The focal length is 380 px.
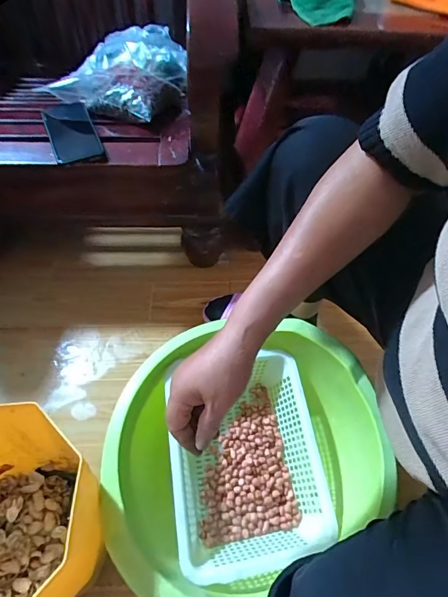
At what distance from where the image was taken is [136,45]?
814mm

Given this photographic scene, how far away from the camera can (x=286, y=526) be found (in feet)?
1.909

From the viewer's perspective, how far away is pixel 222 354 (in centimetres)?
35.5

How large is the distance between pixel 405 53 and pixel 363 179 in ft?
2.317

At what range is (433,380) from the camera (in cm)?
28.7

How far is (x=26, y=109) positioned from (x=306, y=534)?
897 mm

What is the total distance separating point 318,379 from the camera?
0.637 meters

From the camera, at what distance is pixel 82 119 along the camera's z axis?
733 mm

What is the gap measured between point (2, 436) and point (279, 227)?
0.441 metres

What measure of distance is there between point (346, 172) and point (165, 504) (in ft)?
1.673

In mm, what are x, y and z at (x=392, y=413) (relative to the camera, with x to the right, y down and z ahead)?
(168, 115, 373)

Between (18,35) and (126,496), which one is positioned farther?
(18,35)

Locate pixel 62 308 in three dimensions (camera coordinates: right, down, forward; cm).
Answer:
(-35.5, 2.1, 84.9)

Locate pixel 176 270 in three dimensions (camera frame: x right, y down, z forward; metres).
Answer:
(-0.115, -0.071, 0.922)

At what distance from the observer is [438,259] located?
0.257m

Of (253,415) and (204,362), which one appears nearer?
(204,362)

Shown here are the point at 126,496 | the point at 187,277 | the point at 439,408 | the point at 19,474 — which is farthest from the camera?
the point at 187,277

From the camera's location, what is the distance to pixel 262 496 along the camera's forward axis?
598mm

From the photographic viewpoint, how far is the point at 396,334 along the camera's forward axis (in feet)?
1.164

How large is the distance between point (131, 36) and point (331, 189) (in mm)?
779

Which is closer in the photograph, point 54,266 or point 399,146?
point 399,146

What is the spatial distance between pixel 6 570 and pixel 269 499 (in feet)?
1.155

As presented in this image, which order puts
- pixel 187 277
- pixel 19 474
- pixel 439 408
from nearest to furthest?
pixel 439 408
pixel 19 474
pixel 187 277
